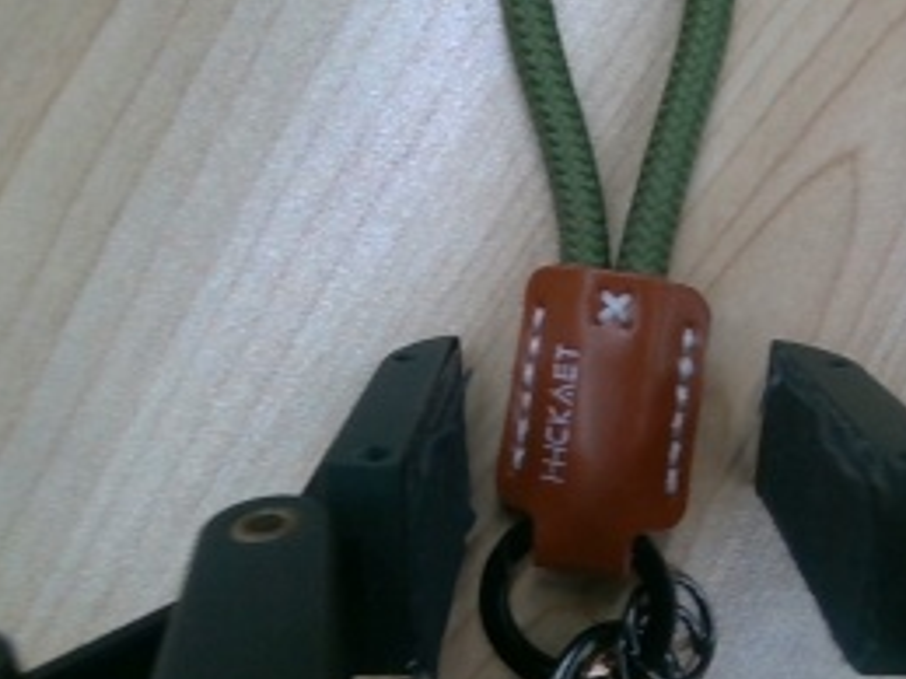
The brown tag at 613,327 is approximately 25 millimetres in width.
